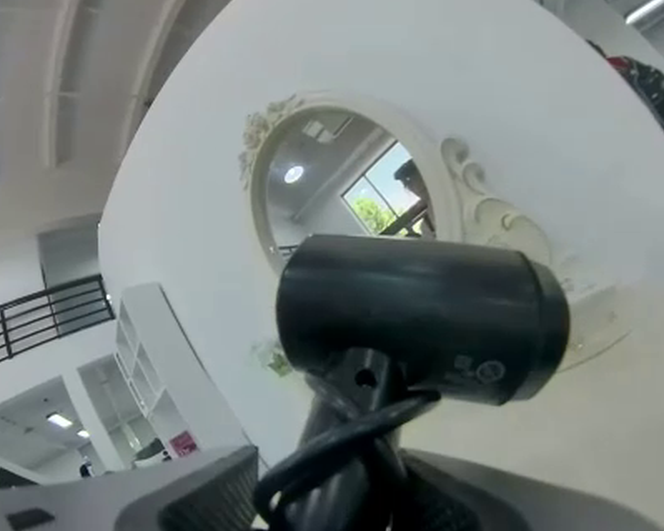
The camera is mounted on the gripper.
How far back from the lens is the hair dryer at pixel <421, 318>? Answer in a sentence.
The distance from the camera to the hair dryer at pixel <421, 318> comes out to 9.4 centimetres.

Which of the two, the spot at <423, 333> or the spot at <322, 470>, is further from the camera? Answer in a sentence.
Of the spot at <423, 333> and the spot at <322, 470>, the more remote from the camera is the spot at <423, 333>.

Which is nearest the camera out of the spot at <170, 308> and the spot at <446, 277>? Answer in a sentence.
Looking at the spot at <170, 308> and the spot at <446, 277>, what sits nearer the lens is the spot at <446, 277>.

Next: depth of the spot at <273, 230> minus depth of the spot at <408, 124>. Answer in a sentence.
Relative to the camera, the spot at <273, 230> is deeper than the spot at <408, 124> by 26.5 centimetres.

